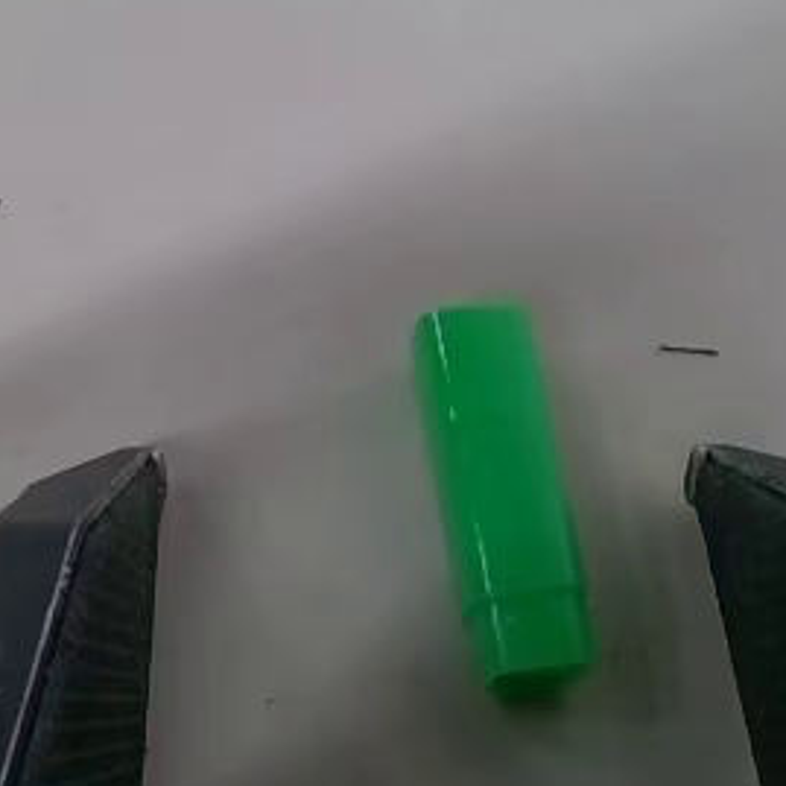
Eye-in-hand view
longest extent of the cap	3.6 cm
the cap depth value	9.9 cm
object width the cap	1.1 cm
